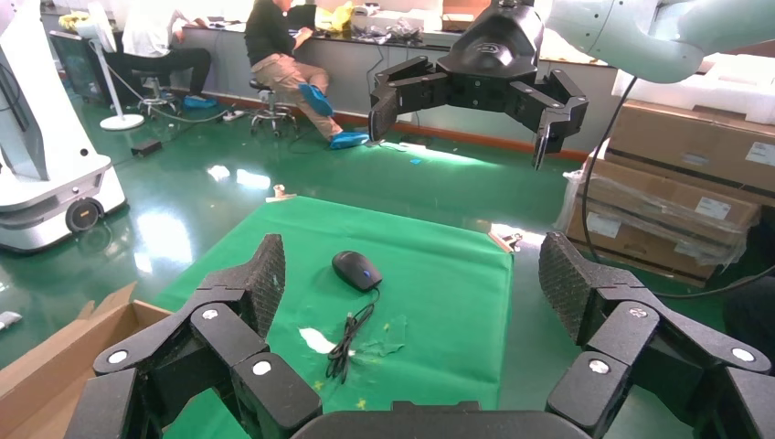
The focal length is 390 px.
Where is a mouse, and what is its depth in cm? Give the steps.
Location: (356, 270)
Endpoints: (339, 253), (373, 287)
Size in the image = √((373 - 339)² + (287 - 253)²) = 48 px
True size ≈ 8.5 cm
Depth = focal length · true size / size in the image = 390 · 8.5 / 48 = 69.1 cm
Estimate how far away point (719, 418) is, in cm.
8.8
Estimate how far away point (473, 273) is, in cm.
66.3
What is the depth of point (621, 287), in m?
0.12
